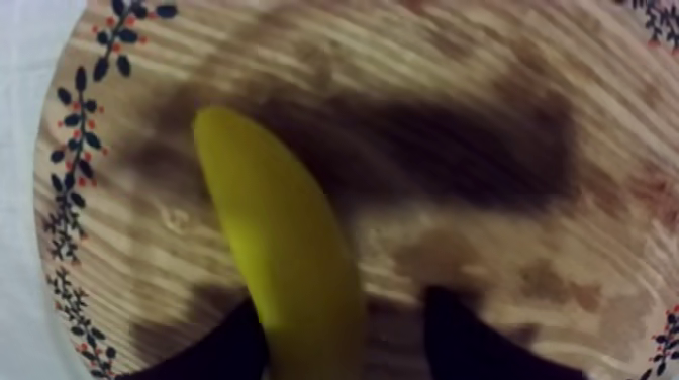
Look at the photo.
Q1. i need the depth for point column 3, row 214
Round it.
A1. 16 centimetres

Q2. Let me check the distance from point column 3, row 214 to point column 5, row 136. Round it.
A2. 5 centimetres

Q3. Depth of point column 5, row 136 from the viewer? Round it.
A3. 15 centimetres

